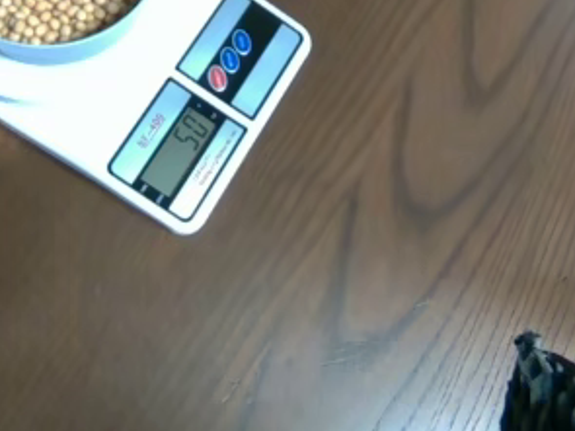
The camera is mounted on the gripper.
whats closer to the camera point (250, 252) or point (552, 121) -> point (250, 252)
Point (199, 182) is how far from the camera? A rough figure will do. Write numbers in words. -> fourteen inches
So how far away from us is point (223, 318) in this picture? A rough figure will do. Write numbers in words. -> fourteen inches
